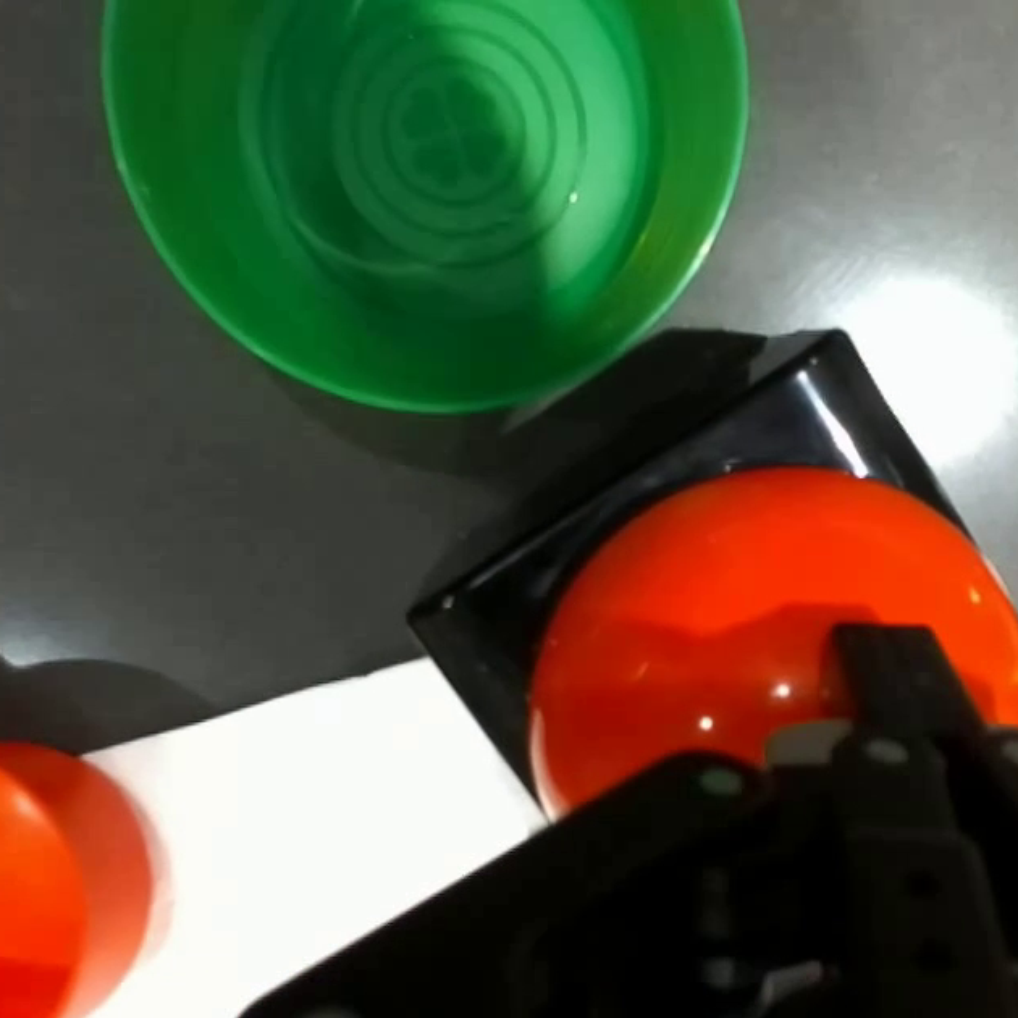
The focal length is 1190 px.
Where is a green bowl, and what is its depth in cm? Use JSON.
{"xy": [429, 172], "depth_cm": 26.8}
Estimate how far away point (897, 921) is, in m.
0.09
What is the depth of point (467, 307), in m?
0.27
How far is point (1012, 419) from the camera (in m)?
0.29
